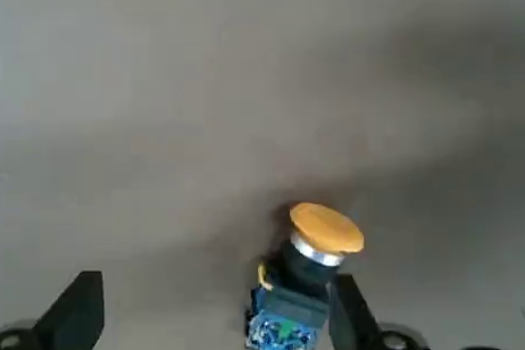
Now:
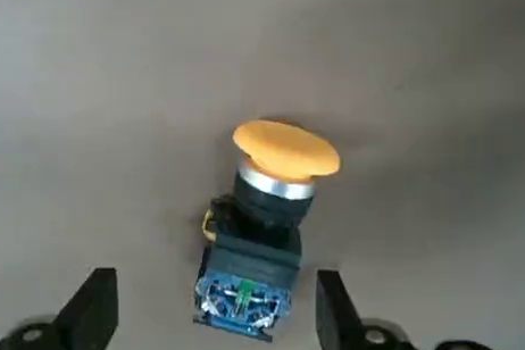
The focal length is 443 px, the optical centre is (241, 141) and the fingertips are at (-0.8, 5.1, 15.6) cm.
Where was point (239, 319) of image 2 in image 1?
[278, 348]
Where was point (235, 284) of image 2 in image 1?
[279, 322]
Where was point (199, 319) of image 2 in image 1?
[247, 346]
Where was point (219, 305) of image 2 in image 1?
[265, 336]
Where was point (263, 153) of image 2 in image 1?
[310, 229]
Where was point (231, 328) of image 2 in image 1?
out of view
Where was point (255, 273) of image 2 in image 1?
[295, 314]
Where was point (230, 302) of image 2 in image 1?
[273, 335]
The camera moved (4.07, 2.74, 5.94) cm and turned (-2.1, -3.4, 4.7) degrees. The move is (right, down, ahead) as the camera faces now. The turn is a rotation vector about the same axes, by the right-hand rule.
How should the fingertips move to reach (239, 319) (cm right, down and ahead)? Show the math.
In image 1: (278, 348)
Lens distortion: small
Corrected for the turn = (278, 348) rotated by (2.1, 3.4, -4.7) degrees = (320, 325)
Shift in x = 320 − 239 = 81 px
Pixels from centre = 320 − 241 = 79 px
Depth = (focal length × move right − pixels from centre × move ahead) ÷ shift = (443 × 4.07 − 79 × 5.94) ÷ 81 = (1803.01 − 469.26) ÷ 81 = 1333.75 ÷ 81 = 16.5 cm
Right of the camera = (x − centre x) × depth ÷ focal length = (239 − 241) × 16.5 ÷ 443 = -0.1 cm
Down from the camera = (y − centre y) × depth ÷ focal length = (319 − 141) × 16.5 ÷ 443 = 6.6 cm
Offset = (right, down, depth) − fingertips = (-0.1, 6.6, 16.5) − (-0.8, 5.1, 15.6) = (0.7, 1.5, 0.9) cm
Between the fingers? maybe
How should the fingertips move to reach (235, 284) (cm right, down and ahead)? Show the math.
In image 1: (279, 322)
Lens distortion: small
Corrected for the turn = (279, 322) rotated by (2.1, 3.4, -4.7) degrees = (319, 300)
Shift in x = 319 − 235 = 84 px
Pixels from centre = 319 − 241 = 78 px
Depth = (focal length × move right − pixels from centre × move ahead) ÷ shift = (443 × 4.07 − 78 × 5.94) ÷ 84 = (1803.01 − 463.32) ÷ 84 = 1339.69 ÷ 84 = 15.9 cm
Right of the camera = (x − centre x) × depth ÷ focal length = (235 − 241) × 15.9 ÷ 443 = -0.2 cm
Down from the camera = (y − centre y) × depth ÷ focal length = (284 − 141) × 15.9 ÷ 443 = 5.1 cm
Offset = (right, down, depth) − fingertips = (-0.2, 5.1, 15.9) − (-0.8, 5.1, 15.6) = (0.6, 0.0, 0.3) cm
Between the fingers? yes
